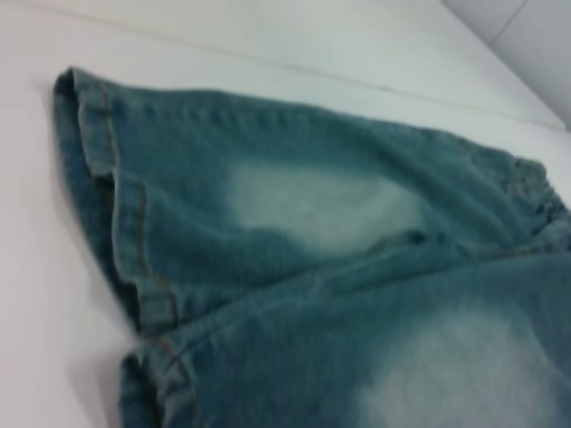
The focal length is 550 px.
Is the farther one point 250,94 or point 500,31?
point 500,31

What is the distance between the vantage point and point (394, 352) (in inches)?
11.48

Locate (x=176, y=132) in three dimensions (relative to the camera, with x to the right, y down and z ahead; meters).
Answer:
(-0.069, -0.051, 0.345)

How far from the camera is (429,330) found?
1.032 feet

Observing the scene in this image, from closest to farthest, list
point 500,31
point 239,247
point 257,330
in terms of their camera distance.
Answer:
1. point 257,330
2. point 239,247
3. point 500,31

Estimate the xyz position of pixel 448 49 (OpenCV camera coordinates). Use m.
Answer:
(0.260, -0.264, 0.887)

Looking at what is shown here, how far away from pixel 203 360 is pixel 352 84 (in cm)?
40.7

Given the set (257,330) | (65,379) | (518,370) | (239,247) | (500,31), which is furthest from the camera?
(500,31)

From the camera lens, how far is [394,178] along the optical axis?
0.447 meters

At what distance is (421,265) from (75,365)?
217 millimetres

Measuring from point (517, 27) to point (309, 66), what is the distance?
0.644 meters

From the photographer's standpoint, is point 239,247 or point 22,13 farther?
point 22,13

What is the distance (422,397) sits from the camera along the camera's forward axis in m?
0.288

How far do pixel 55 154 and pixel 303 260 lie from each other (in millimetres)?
145

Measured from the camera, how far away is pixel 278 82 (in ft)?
1.583

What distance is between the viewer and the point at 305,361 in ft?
0.846

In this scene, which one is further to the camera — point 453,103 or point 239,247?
point 453,103

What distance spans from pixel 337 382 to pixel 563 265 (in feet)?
0.869

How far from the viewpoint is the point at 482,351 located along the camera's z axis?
0.336 meters

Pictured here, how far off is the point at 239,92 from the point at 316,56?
6.67 inches

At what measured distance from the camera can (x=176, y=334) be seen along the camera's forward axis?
23.2 cm

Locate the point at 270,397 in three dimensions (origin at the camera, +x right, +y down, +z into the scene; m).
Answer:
(-0.007, 0.080, 0.238)

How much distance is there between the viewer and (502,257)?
1.331 ft
